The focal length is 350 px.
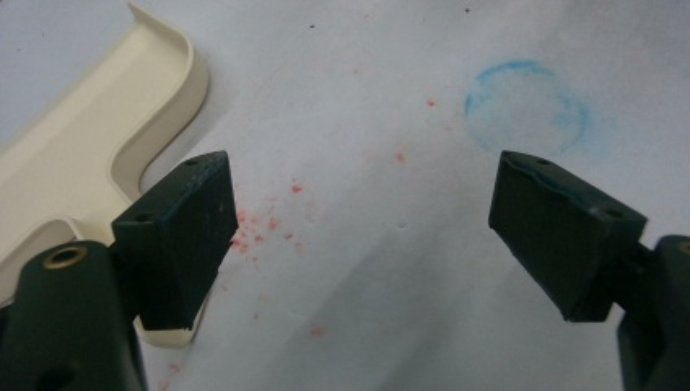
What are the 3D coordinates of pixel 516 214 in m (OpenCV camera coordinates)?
(0.045, 0.005, 0.092)

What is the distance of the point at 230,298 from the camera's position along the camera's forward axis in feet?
0.46

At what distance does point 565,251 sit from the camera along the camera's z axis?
0.251 feet

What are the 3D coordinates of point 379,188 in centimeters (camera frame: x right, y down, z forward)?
(1.4, -0.3, 14.3)

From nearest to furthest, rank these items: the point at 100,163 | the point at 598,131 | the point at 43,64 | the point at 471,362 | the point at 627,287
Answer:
the point at 627,287
the point at 471,362
the point at 598,131
the point at 100,163
the point at 43,64

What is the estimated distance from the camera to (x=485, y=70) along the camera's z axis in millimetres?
154

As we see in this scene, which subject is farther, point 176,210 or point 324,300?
point 324,300

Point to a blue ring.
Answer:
(524, 105)

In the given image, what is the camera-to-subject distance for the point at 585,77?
0.14 m

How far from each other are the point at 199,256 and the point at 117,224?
0.77 inches

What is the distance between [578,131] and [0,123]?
320 millimetres

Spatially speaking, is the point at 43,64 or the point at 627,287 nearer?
the point at 627,287

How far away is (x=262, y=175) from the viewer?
159 mm

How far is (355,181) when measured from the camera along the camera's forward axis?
5.78 inches

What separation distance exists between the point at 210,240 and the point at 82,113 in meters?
0.18

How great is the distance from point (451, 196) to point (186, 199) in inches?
3.72

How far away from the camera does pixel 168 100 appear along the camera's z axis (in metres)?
0.16

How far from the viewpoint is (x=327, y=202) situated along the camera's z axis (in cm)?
14.6
